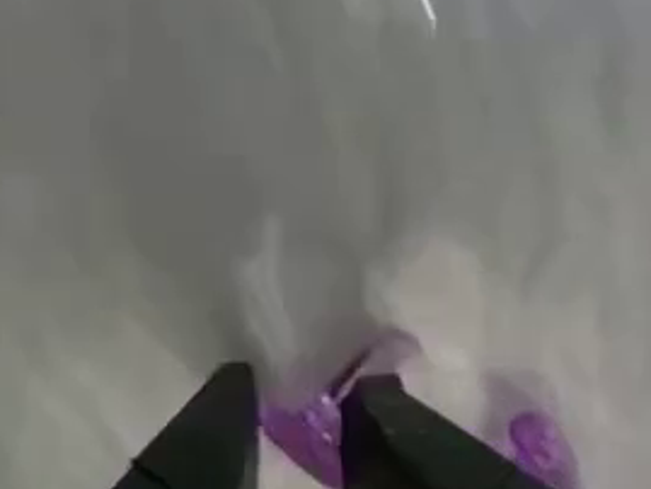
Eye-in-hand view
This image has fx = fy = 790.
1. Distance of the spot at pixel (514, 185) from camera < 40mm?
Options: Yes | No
No
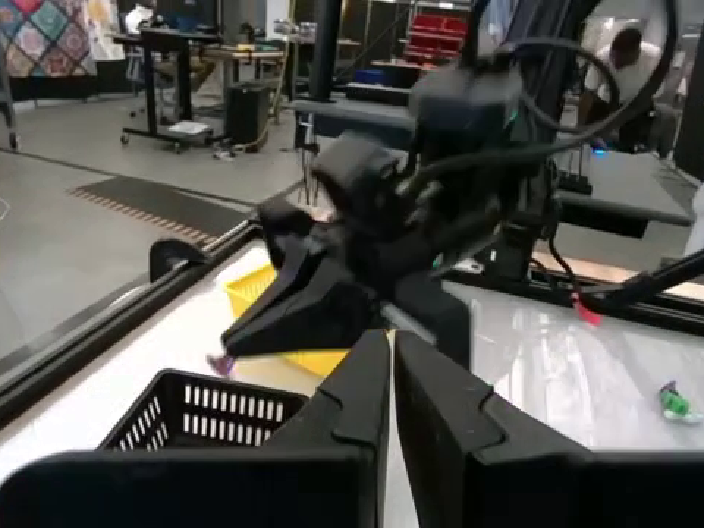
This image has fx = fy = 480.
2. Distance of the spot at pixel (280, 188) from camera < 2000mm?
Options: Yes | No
No
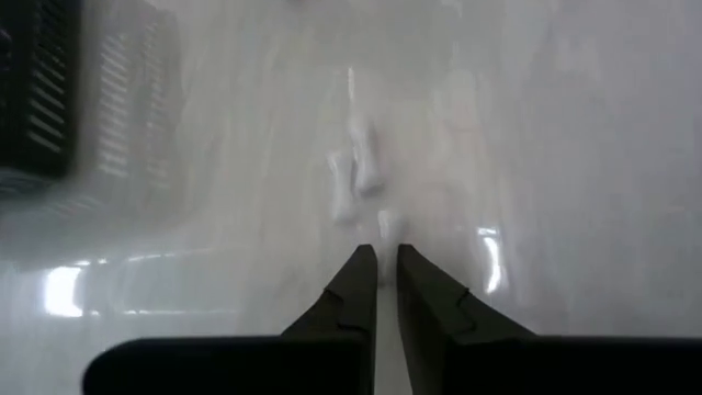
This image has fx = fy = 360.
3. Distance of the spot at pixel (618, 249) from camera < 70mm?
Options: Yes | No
No
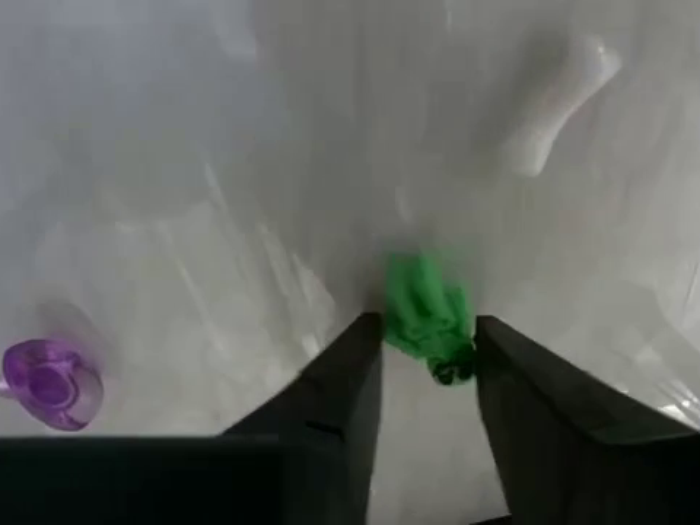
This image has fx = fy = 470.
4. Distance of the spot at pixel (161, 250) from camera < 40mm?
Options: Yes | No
No
